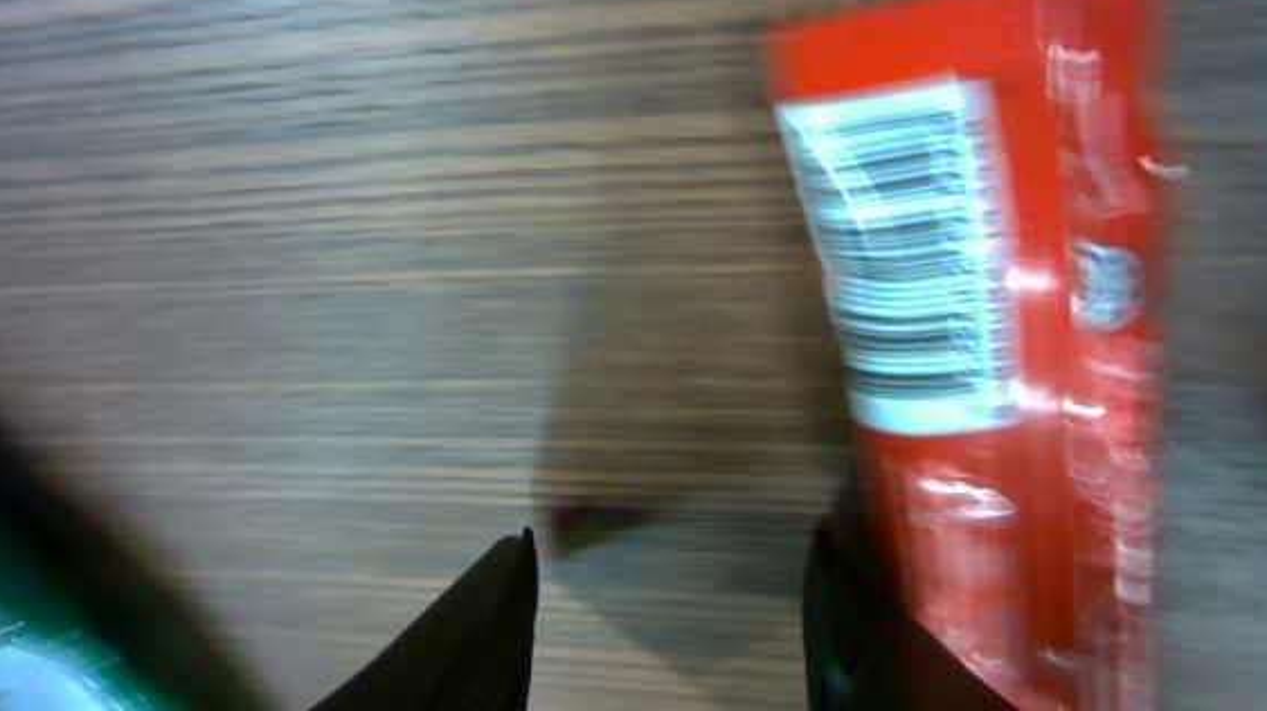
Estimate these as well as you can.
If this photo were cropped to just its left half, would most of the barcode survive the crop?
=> no
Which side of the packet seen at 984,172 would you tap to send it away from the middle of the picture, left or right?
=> left
